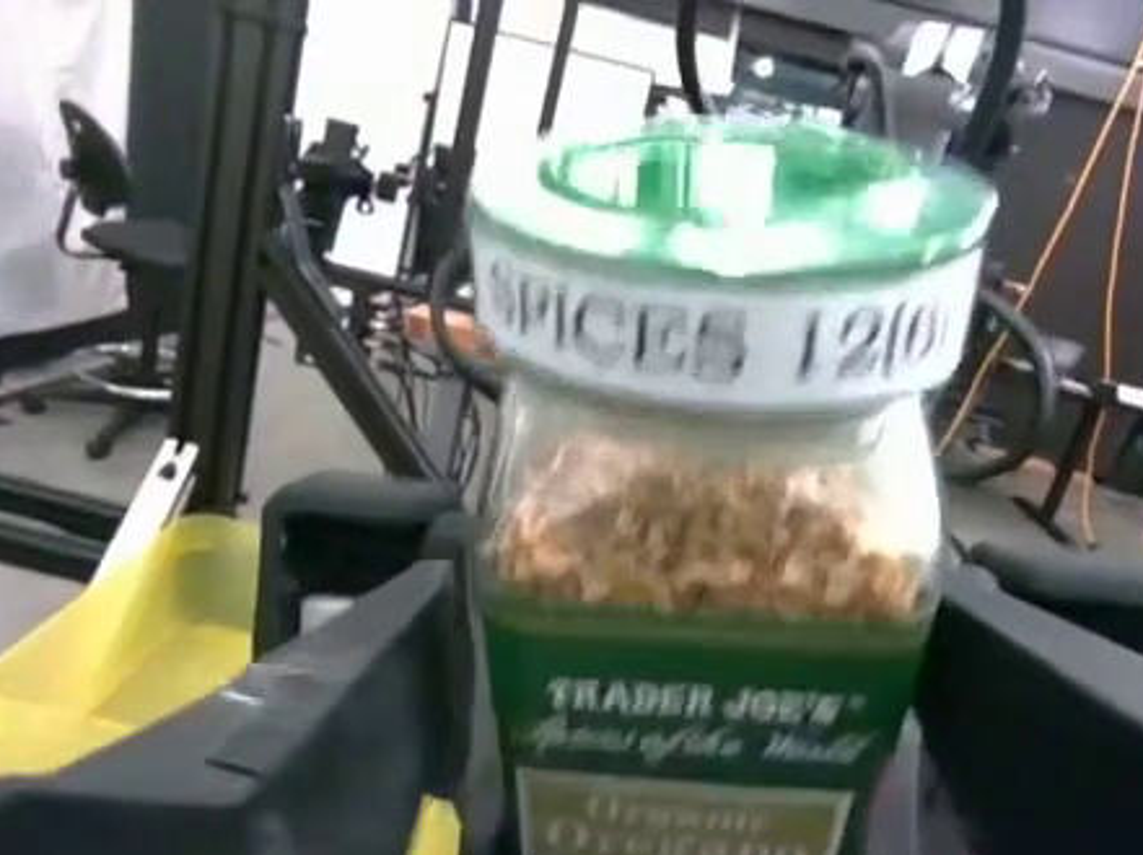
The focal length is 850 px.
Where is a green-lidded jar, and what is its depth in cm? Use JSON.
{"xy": [727, 262], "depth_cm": 6.5}
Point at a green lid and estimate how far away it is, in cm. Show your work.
Pixel: (703, 198)
Opposite edges: (473, 199), (996, 199)
Size in pixels = 996 - 473 = 523 px
True size: about 4.6 cm
Depth = focal length * true size / size in pixels = 850 * 4.6 / 523 = 7.5 cm
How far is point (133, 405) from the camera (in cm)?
291.6
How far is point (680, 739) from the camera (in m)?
0.086
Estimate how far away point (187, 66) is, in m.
3.151
